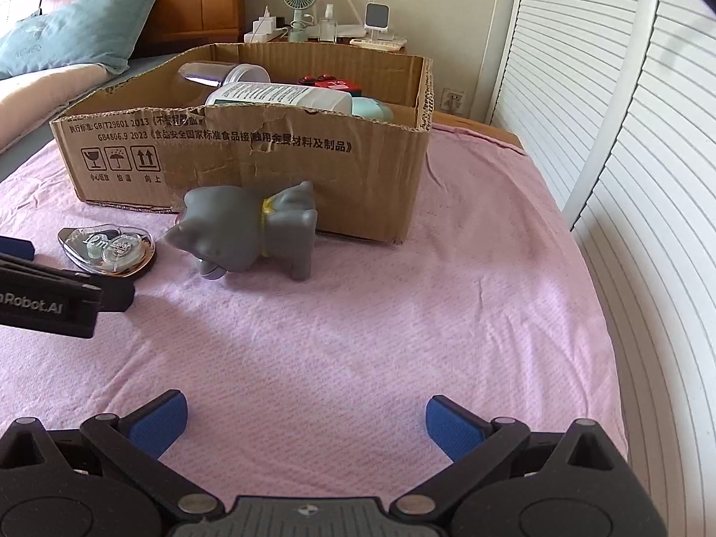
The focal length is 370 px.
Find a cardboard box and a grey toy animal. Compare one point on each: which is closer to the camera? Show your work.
Cardboard box: pixel (142, 142), depth ≈ 19.4 cm
Grey toy animal: pixel (227, 227), depth ≈ 17.1 cm
Compare the depths: 17.1 < 19.4
Closer to the camera: grey toy animal
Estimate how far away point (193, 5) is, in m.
0.806
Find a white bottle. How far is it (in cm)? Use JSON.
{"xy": [326, 23], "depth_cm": 84.7}
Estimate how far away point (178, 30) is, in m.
0.871
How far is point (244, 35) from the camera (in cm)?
85.6
